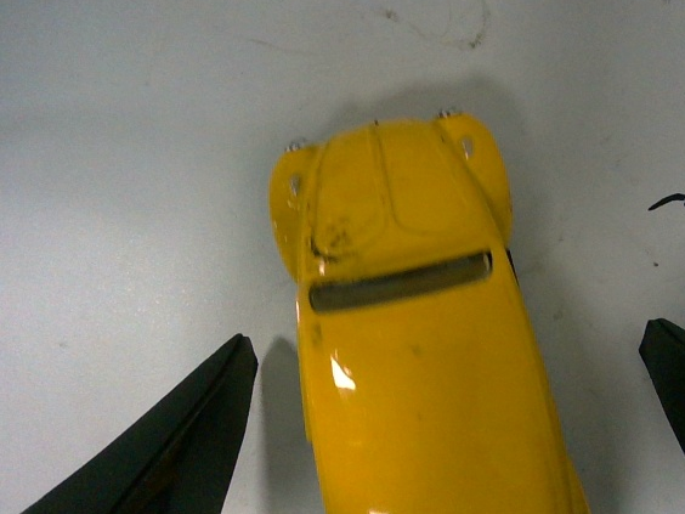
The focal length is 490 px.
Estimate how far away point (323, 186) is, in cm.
8.7
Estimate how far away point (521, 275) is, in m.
0.11
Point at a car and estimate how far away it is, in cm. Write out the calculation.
Position in the image: (413, 338)
Edges: (299, 365), (525, 309)
Span in the image = sqrt((525 - 299)**2 + (365 - 309)**2) = 233 px
Physical span ~ 3.9 cm
Distance from the camera = focal length * physical span / span in the image = 490 * 3.9 / 233 = 8.2 cm
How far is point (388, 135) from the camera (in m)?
0.09
